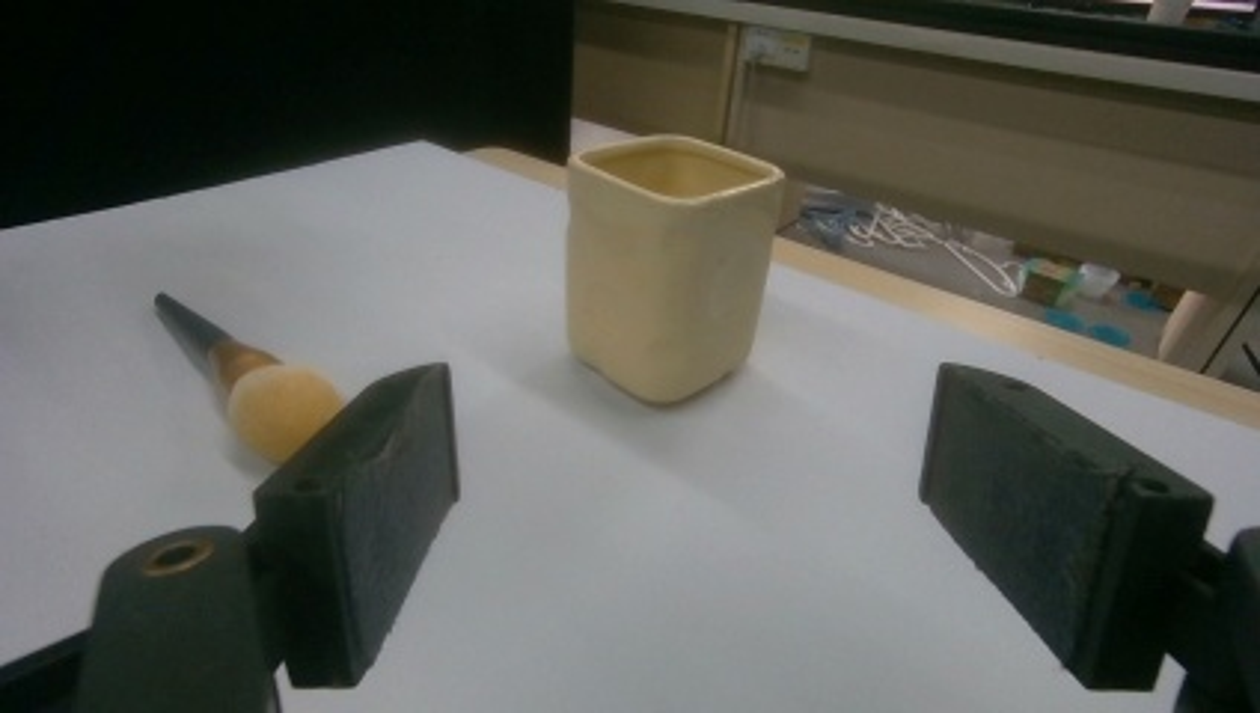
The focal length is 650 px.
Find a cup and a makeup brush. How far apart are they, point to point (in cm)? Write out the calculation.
Cup: at (702, 233), depth ≈ 27.1 cm
Makeup brush: at (280, 396), depth ≈ 27.0 cm
Offset across the image ≈ 19.0 cm
Depth offset = 27.1 − 27.0 = 0.1 cm
Straight-line distance = √(offset across the image² + depth offset²) = √(19.0² + 0.1²) = 19.0 cm
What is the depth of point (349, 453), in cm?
7.0
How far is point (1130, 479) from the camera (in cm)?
6.6
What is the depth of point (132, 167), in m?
0.917
